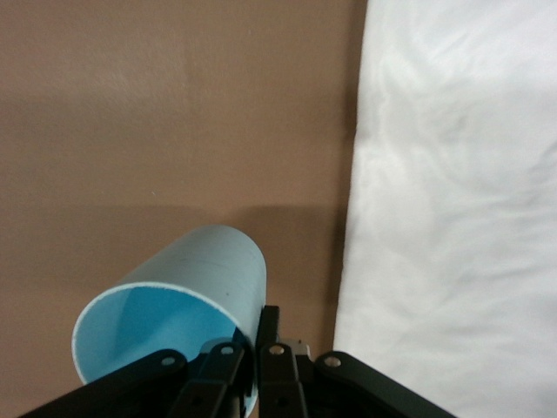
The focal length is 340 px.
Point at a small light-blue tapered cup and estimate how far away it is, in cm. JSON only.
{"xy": [200, 289], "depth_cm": 12.0}
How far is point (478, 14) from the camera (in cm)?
19.0
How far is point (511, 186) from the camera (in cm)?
22.1
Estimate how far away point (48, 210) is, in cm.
24.5
